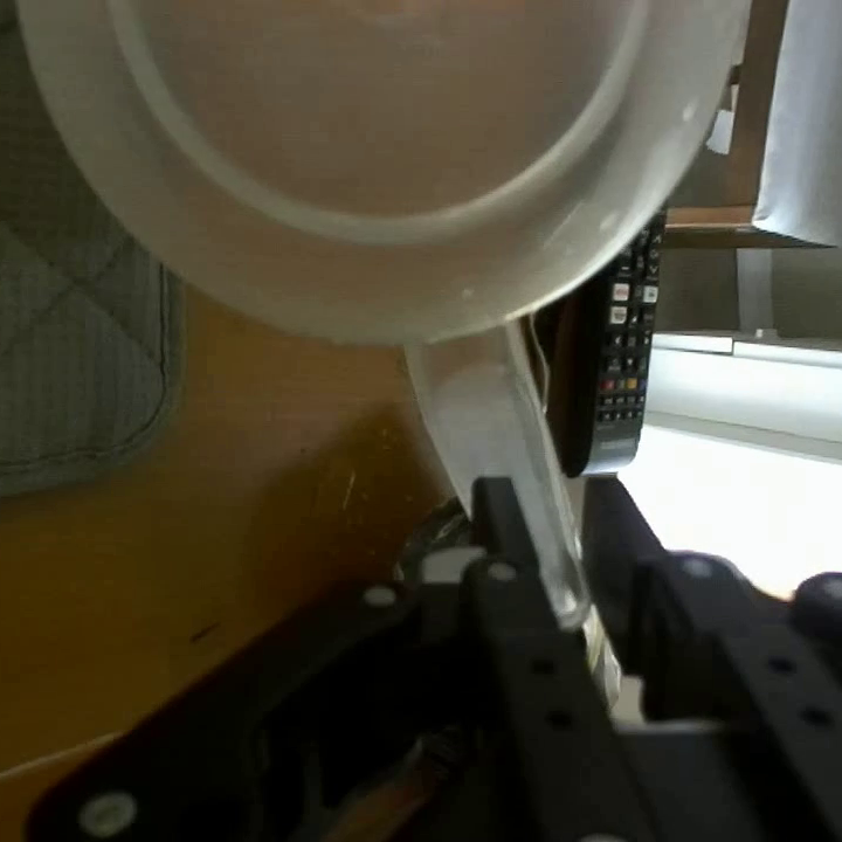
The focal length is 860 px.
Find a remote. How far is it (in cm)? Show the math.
Position in the image: (623, 363)
Edges: (566, 337), (649, 348)
Span in pixels = √((649 - 566)² + (348 - 337)²) = 84 px
True span ≈ 4.0 cm
Depth = focal length × true span / span in pixels = 860 × 4.0 / 84 = 41.0 cm
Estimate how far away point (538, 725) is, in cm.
8.7
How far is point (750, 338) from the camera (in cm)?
167.2
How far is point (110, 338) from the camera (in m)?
0.249
